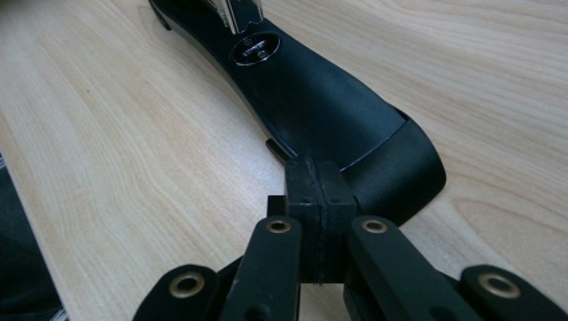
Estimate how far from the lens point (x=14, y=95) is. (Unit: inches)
7.5in.
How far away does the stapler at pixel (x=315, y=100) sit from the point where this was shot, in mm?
121mm.
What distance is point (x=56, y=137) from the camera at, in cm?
16.4cm.
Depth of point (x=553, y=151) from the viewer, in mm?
112mm.
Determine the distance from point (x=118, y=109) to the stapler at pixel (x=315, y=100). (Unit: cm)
11.9cm.
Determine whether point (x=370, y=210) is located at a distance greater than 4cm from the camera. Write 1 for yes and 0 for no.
1
